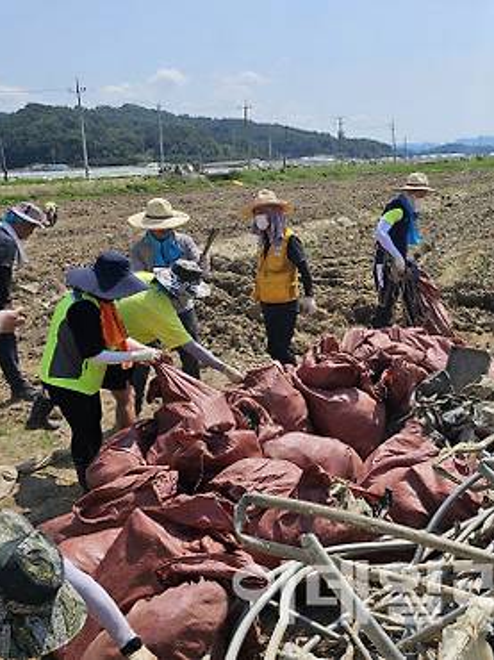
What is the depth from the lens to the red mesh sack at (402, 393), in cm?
418.8
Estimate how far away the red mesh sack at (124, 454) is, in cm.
342.2
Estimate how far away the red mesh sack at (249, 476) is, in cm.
318.4
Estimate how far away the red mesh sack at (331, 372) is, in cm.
410.9
